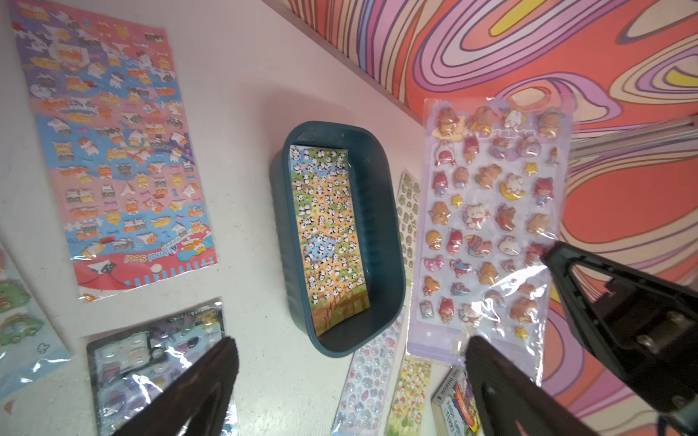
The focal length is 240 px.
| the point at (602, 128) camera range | 56 centimeters |
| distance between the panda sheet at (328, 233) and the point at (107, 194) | 22 centimeters |
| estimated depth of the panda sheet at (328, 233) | 34 centimeters |
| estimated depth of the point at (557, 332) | 60 centimeters |
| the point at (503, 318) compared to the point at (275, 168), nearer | the point at (503, 318) |
